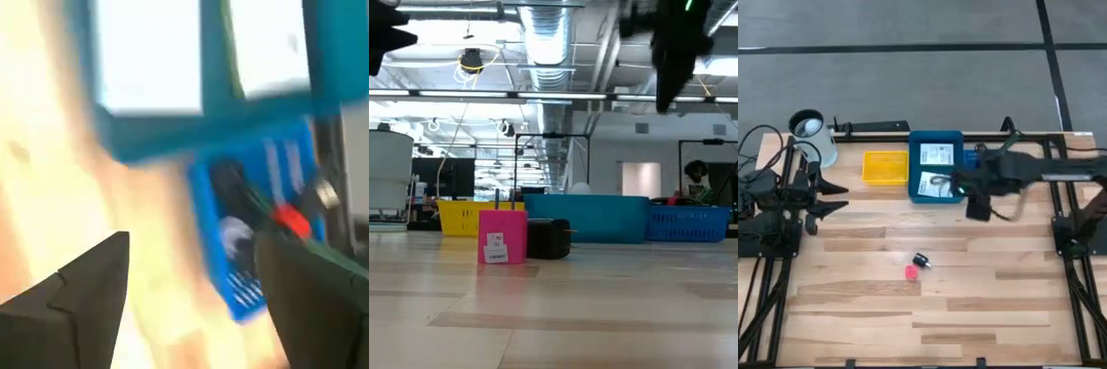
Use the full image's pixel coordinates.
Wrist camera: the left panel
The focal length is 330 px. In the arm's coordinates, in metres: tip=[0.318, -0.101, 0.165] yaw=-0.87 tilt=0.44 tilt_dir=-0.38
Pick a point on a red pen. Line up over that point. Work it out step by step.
Red pen: pixel (291, 217)
Spot straight below the gripper: (91, 178)
Gap right in the picture: about 0.157 m
Gap up in the picture: about -0.034 m
Picture right, in the arm's axes = (cos(yaw), sin(yaw)) = (cos(-0.87), sin(-0.87)) = (0.645, -0.764)
Picture up, in the arm's axes = (-sin(yaw), cos(yaw)) = (0.764, 0.645)
Move = gap right * picture right + gap up * picture up = 0.157 * (0.645, -0.764) + (-0.034) * (0.764, 0.645) = (0.075, -0.142) m
Target = tip + move = (0.318, -0.101) + (0.075, -0.142) = (0.393, -0.243) m
Distance to move = sqrt(0.075^2 + (-0.142)^2) = 0.161 m
Lined up already (within 0.02 m)? 0.161 >= 0.02, so no
